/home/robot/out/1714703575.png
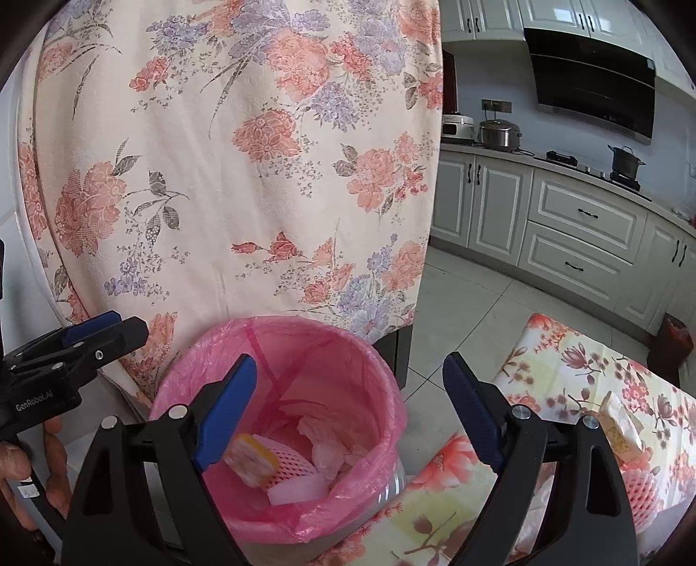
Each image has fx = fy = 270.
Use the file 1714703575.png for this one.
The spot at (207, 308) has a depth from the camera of 0.33 m.
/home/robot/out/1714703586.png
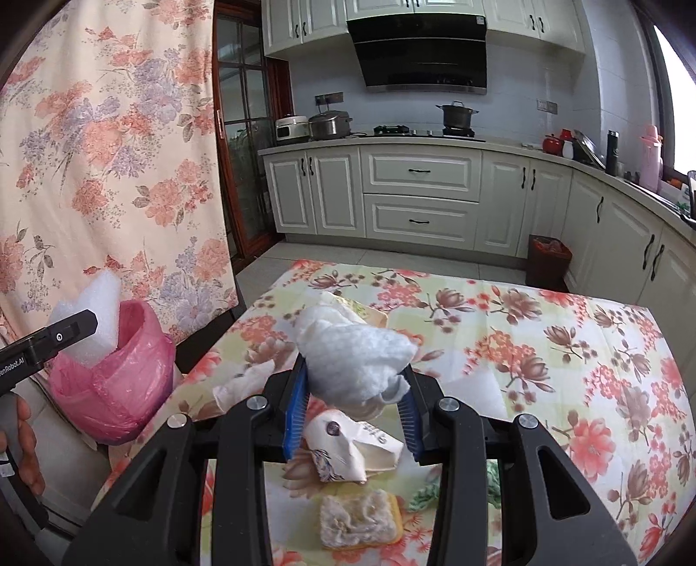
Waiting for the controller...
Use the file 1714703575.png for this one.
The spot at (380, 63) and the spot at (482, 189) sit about 1.39 m from each other.
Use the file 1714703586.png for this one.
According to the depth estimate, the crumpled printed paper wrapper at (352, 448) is 0.19 m from the camera.
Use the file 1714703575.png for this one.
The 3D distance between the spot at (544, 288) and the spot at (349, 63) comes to 1.67 m.
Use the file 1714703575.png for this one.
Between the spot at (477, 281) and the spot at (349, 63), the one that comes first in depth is the spot at (349, 63).
